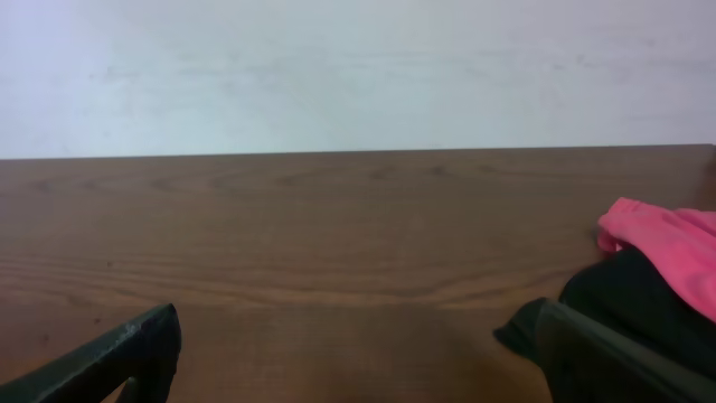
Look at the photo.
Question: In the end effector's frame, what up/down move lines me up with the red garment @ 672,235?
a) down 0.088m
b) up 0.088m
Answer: a

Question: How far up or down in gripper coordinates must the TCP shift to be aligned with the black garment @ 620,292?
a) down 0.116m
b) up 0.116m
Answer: a

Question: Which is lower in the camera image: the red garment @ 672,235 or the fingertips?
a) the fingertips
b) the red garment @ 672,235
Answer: a

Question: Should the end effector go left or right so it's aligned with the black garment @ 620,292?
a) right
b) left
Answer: a

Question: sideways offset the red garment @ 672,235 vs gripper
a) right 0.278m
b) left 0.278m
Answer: a

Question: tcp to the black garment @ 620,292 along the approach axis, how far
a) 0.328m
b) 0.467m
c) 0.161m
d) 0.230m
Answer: c

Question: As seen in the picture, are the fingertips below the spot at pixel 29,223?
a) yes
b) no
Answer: a

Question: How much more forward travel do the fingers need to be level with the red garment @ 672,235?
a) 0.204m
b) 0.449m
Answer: a

